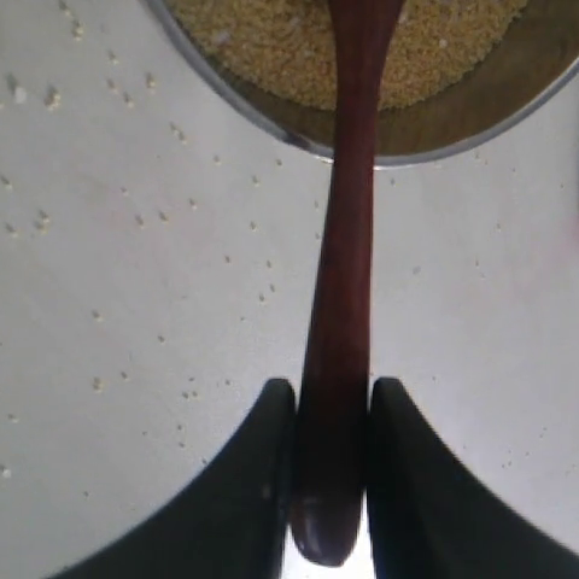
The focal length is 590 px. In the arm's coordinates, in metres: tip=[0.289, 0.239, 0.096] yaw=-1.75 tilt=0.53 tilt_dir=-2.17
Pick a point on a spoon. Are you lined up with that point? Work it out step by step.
Spoon: at (328, 483)
Where the gripper would land: (181, 205)
Offset right in the image ≈ -0.009 m, ignoring height (the point only appears right of the landing spot because of the viewpoint)
Offset up in the image ≈ 0.004 m
Image right, in the arm's axes = (cos(yaw), sin(yaw)) = (cos(-1.75), sin(-1.75)) = (-0.178, -0.984)
Image up, in the arm's axes = (-sin(yaw), cos(yaw)) = (0.984, -0.178)
Move = offset right · image right + offset up · image up = -0.009 · (-0.178, -0.984) + 0.004 · (0.984, -0.178) = (0.006, 0.008) m
Goal = tip + move = (0.289, 0.239) + (0.006, 0.008) = (0.295, 0.247) m
Distance to move = √(0.006² + 0.008²) = 0.010 m
Lined up (within 0.02 m)? 0.010 < 0.02, so yes
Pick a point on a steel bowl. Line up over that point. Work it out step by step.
Steel bowl: at (556, 35)
Where the gripper would land: (181, 205)
Offset right in the image ≈ 0.092 m
Offset up in the image ≈ 0.058 m
Image right, in the arm's axes = (cos(yaw), sin(yaw)) = (cos(-1.75), sin(-1.75)) = (-0.178, -0.984)
Image up, in the arm's axes = (-sin(yaw), cos(yaw)) = (0.984, -0.178)
Move = offset right · image right + offset up · image up = 0.092 · (-0.178, -0.984) + 0.058 · (0.984, -0.178) = (0.041, -0.101) m
Goal = tip + move = (0.289, 0.239) + (0.041, -0.101) = (0.330, 0.138) m
Distance to move = √(0.041² + (-0.101)²) = 0.109 m
Lined up before the move (within 0.02 m)? 0.109 ≥ 0.02, so no
